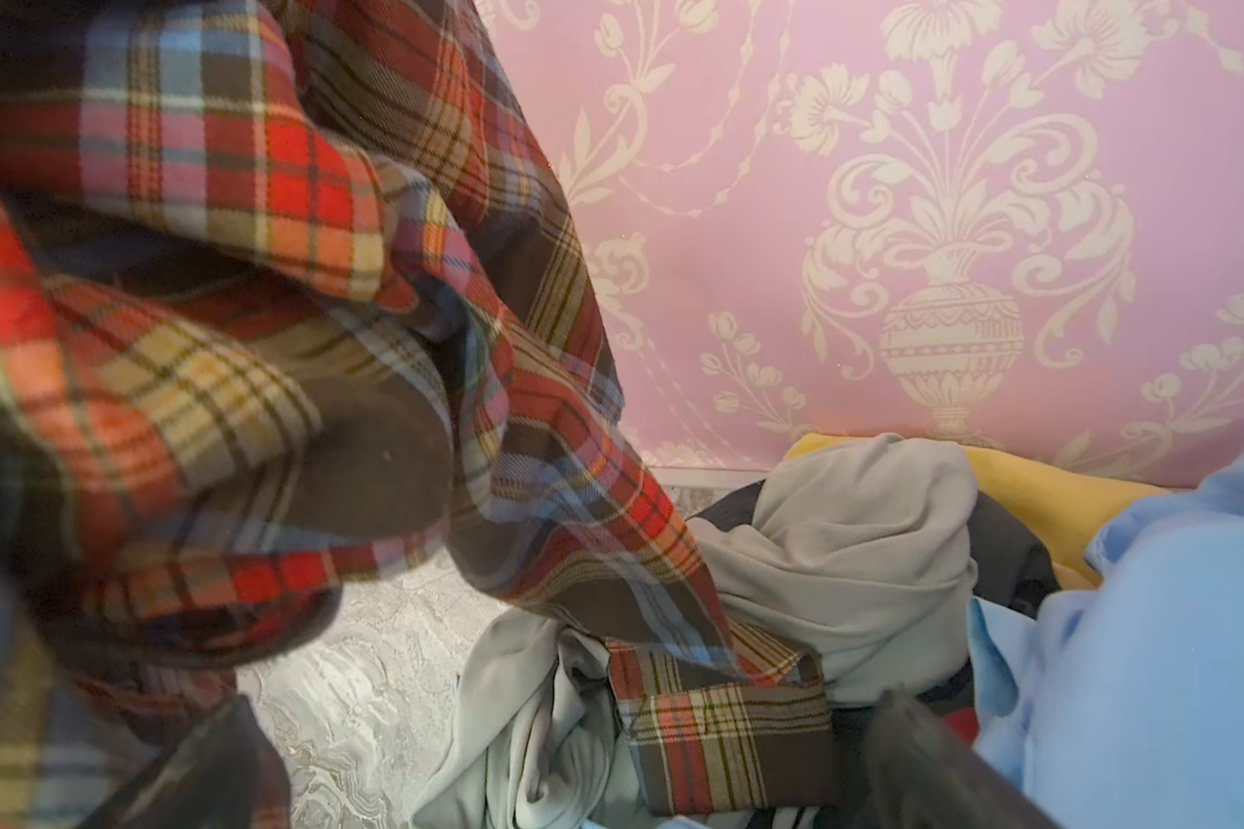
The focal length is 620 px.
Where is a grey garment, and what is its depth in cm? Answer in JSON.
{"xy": [849, 569], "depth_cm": 31.0}
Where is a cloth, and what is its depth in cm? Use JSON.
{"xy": [1204, 711], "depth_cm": 18.3}
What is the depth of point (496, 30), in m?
0.400
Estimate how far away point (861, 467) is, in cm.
35.6
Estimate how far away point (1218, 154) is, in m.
0.298
